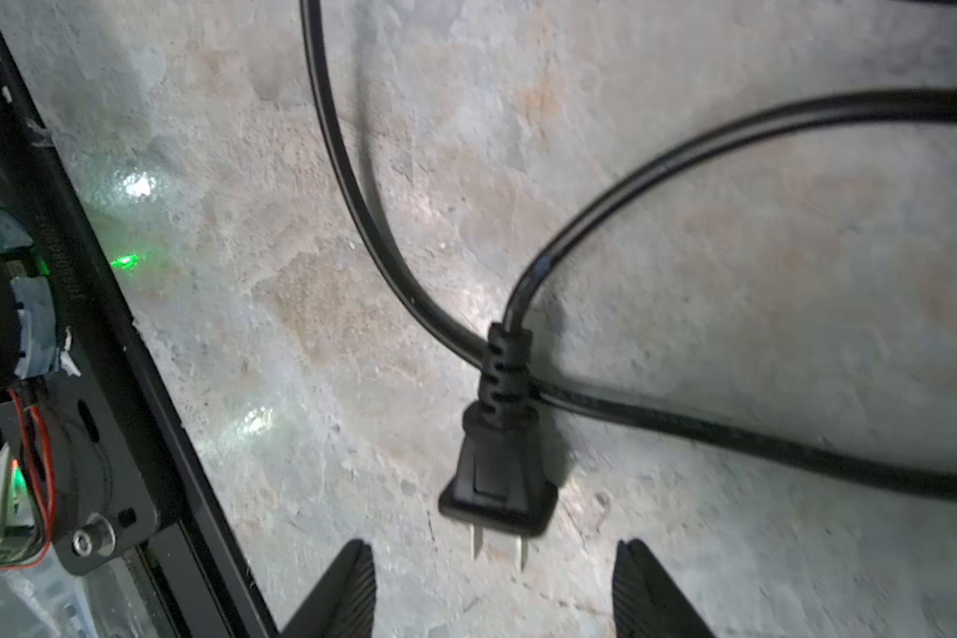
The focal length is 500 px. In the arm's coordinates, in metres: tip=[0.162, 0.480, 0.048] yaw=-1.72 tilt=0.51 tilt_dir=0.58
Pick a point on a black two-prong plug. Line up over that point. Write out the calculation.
Black two-prong plug: pixel (502, 496)
Where the gripper would land: (523, 505)
Error right in the picture ≈ -0.005 m
Error up in the picture ≈ 0.001 m
Picture right, in the arm's axes = (cos(yaw), sin(yaw)) = (cos(-1.72), sin(-1.72)) = (-0.149, -0.989)
Picture up, in the arm's axes = (-sin(yaw), cos(yaw)) = (0.989, -0.149)
Move = error right * picture right + error up * picture up = -0.005 * (-0.149, -0.989) + 0.001 * (0.989, -0.149) = (0.002, 0.005) m
Goal = tip + move = (0.162, 0.480) + (0.002, 0.005) = (0.164, 0.485) m
Length of the move = sqrt(0.002^2 + 0.005^2) = 0.005 m
Lined up before moving (within 0.02 m)? 0.005 < 0.02, so yes
